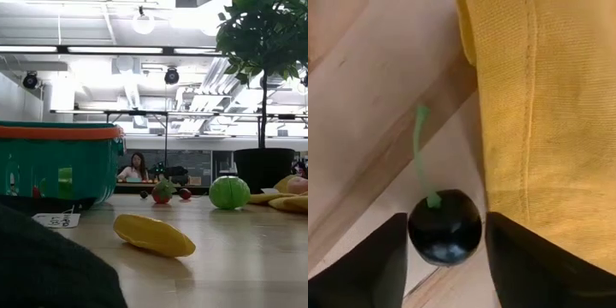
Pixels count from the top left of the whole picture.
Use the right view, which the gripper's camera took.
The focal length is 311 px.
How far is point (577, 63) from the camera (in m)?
0.079
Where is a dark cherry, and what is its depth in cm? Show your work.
Pixel: (443, 229)
Endpoints: (414, 244), (478, 213)
Size in the image = √((478 - 414)² + (244 - 213)²) = 71 px
Real size ≈ 2.3 cm
Depth = focal length × real size / size in the image = 311 × 2.3 / 71 = 10.1 cm
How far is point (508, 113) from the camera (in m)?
0.089
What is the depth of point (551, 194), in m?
0.109
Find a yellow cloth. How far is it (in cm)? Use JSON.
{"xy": [587, 143], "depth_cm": 9.0}
